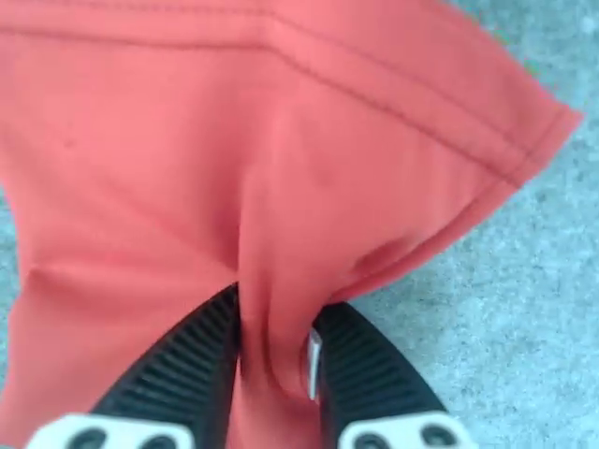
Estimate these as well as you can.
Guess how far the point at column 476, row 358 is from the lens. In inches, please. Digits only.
7.9
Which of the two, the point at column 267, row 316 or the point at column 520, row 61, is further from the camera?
point at column 520, row 61
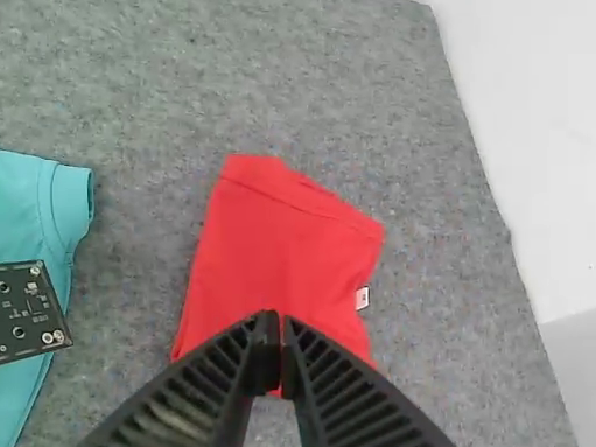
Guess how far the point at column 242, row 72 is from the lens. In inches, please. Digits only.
19.2
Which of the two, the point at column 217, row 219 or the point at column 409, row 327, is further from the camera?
point at column 409, row 327
